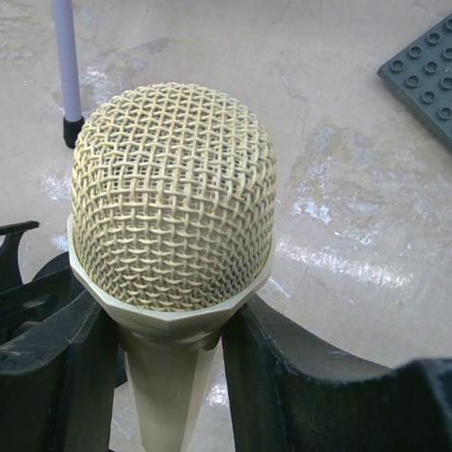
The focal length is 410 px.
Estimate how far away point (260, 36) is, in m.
0.341
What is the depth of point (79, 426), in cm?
7.9
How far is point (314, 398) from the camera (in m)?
0.053
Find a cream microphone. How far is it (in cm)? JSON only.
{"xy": [174, 181], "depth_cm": 7.1}
